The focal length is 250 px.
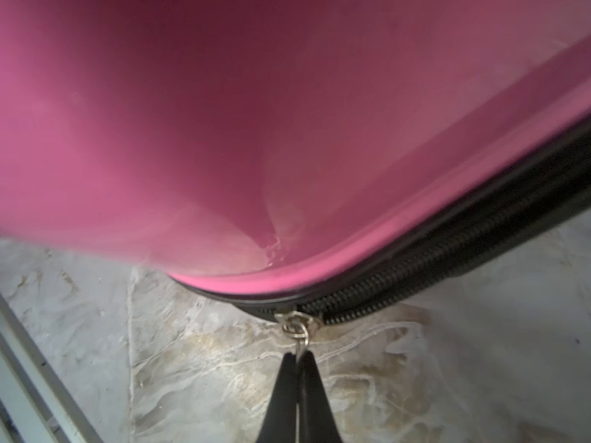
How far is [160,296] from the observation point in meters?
0.23

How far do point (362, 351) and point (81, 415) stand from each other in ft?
0.80

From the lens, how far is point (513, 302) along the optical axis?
6.68 inches

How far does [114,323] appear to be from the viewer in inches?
9.10

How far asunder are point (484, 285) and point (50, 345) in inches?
15.00

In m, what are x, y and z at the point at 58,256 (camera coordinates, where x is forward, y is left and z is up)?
(0.267, 0.252, -0.034)

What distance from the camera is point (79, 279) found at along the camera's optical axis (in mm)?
253

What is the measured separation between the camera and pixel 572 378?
0.15 meters

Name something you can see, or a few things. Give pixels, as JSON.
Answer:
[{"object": "black zipper band", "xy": [446, 265]}]

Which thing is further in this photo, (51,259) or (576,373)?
(51,259)

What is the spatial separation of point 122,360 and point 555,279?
343 millimetres

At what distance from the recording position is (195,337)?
21.1 centimetres

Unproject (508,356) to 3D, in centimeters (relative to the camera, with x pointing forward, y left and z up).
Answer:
(16.3, -14.1, -8.3)

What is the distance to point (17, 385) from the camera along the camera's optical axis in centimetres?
23.6

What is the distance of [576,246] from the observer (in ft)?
0.56

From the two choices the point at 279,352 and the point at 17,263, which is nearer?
the point at 279,352

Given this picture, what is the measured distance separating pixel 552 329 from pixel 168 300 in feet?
0.95

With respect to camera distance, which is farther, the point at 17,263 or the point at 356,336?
the point at 17,263
